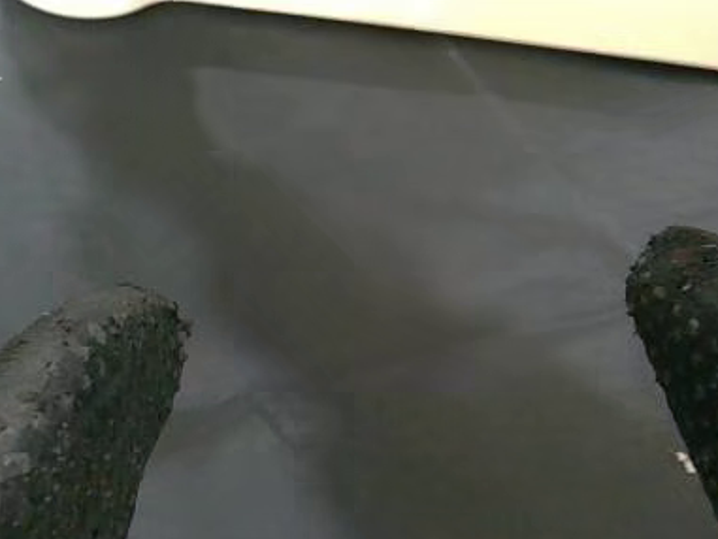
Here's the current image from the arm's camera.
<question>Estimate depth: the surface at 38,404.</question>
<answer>6.7 cm.</answer>
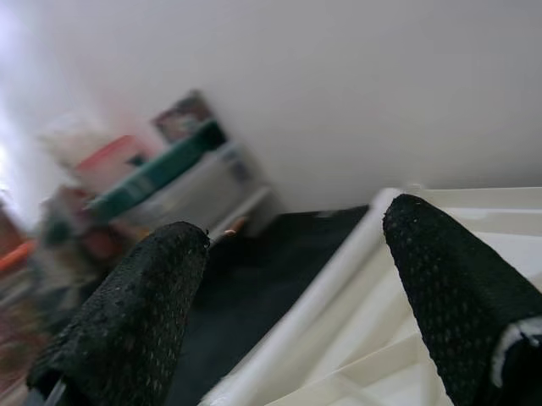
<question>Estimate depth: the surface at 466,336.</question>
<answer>6.4 cm.</answer>
